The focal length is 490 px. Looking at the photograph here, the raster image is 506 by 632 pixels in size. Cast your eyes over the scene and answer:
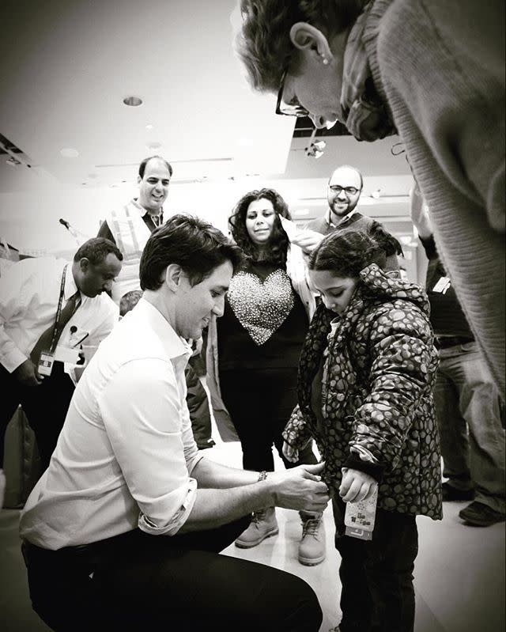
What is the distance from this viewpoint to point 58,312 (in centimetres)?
213

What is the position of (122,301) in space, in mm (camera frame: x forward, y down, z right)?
(2240, -66, -604)

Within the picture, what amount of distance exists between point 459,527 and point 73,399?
117 cm

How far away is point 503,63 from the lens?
0.38 metres

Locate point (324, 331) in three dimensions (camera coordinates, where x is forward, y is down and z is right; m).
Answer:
(1.48, 0.05, 0.22)

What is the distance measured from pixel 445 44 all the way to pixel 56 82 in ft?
6.45

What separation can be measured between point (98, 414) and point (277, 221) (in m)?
1.32

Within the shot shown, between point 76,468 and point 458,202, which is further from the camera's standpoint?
point 76,468

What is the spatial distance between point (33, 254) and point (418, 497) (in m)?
1.85

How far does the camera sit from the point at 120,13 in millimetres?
1551

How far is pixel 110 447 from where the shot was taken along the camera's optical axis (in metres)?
1.01

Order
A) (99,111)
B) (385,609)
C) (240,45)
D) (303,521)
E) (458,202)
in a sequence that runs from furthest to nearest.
(99,111)
(303,521)
(385,609)
(240,45)
(458,202)

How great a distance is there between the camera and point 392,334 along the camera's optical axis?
1198mm

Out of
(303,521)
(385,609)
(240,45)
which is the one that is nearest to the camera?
(240,45)

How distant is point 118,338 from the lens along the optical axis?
106cm

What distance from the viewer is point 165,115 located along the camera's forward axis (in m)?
3.04

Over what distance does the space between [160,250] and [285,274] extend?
3.28ft

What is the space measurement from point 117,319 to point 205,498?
1476mm

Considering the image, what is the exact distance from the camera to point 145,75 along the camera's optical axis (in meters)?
2.47

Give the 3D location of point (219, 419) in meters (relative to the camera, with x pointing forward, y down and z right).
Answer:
(2.24, 0.48, -0.16)

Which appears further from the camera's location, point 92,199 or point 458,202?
point 92,199

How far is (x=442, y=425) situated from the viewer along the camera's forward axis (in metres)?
1.53

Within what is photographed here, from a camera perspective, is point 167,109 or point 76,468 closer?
point 76,468
